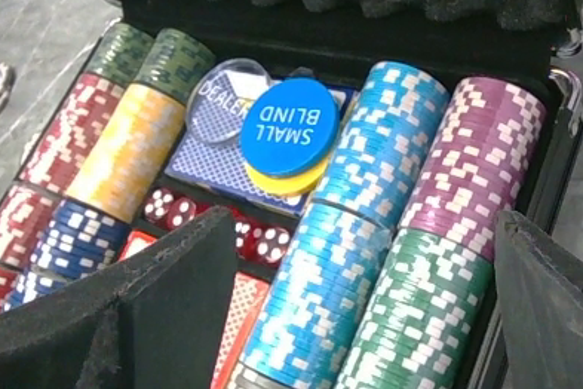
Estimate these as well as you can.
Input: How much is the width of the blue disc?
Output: 2.0 inches.
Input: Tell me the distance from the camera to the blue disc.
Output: 11.6 inches.
